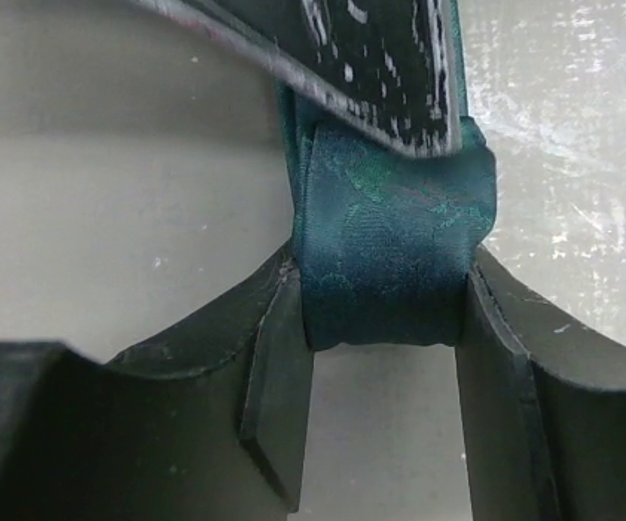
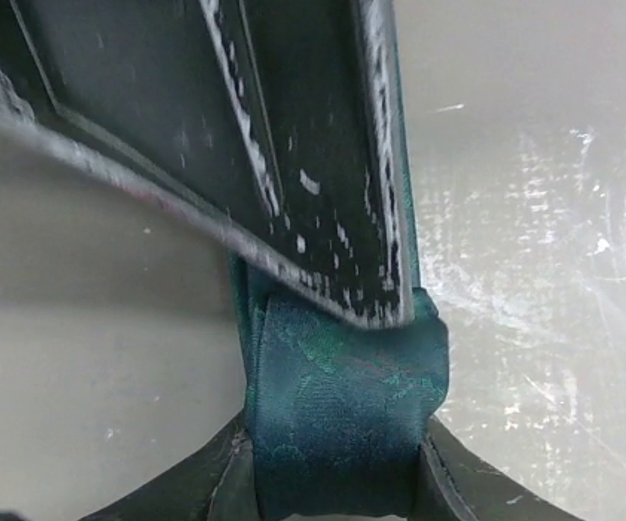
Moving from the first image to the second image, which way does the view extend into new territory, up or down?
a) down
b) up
b)
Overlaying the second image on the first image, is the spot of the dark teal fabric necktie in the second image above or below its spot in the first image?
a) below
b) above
a)
